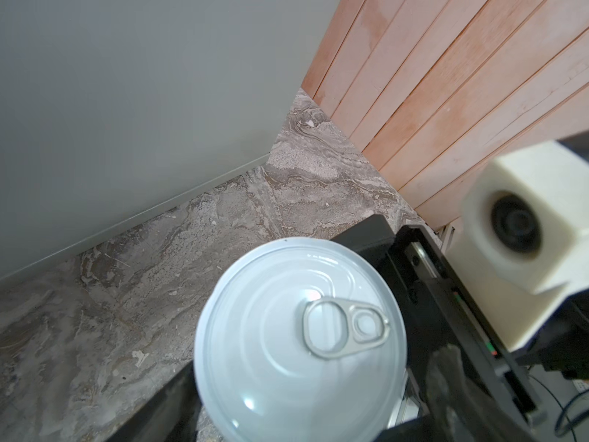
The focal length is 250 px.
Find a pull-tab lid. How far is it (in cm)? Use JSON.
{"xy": [292, 382], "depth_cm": 8.3}
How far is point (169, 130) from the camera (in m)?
0.21
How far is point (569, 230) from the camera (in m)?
0.06
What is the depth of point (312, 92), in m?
0.65
